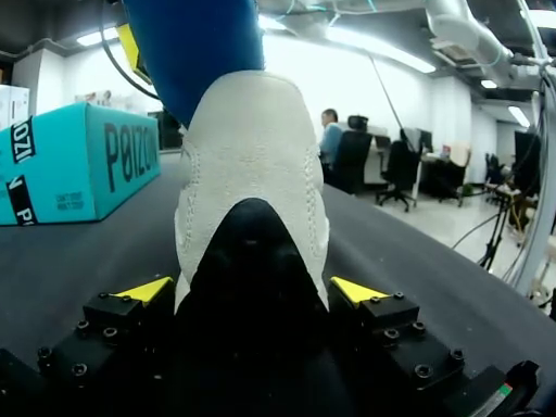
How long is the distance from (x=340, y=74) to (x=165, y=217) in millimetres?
3743

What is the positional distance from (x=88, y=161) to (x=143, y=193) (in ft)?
0.56

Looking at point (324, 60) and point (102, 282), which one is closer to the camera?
point (102, 282)

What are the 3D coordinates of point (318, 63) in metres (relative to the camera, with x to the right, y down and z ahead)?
(0.684, -2.202, 2.980)

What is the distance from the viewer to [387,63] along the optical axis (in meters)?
3.23

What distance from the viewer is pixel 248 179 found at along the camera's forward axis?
0.10m

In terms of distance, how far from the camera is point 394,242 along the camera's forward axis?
0.21 m

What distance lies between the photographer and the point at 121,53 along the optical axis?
214.3cm

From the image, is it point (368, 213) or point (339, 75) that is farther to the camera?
point (339, 75)

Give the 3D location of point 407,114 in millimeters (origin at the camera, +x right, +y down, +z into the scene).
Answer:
(2528, -1741, 3614)

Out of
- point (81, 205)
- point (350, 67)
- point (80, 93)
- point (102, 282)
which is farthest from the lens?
point (350, 67)

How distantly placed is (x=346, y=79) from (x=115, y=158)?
3762 mm

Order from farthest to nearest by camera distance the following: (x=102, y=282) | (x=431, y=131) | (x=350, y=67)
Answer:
(x=431, y=131) > (x=350, y=67) > (x=102, y=282)

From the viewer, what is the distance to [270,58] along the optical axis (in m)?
2.80

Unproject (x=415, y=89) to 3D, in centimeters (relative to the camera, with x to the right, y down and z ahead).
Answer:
(280.0, -228.7, 350.3)

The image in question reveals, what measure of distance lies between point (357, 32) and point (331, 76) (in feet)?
2.88

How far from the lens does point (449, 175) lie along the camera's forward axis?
3.26 meters

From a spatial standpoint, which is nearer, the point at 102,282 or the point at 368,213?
the point at 102,282

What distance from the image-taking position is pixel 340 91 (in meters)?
3.20

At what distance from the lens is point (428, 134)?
3.66 metres

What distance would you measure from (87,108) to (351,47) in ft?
13.40

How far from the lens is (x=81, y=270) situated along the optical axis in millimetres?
133

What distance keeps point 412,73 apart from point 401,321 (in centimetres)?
503.4
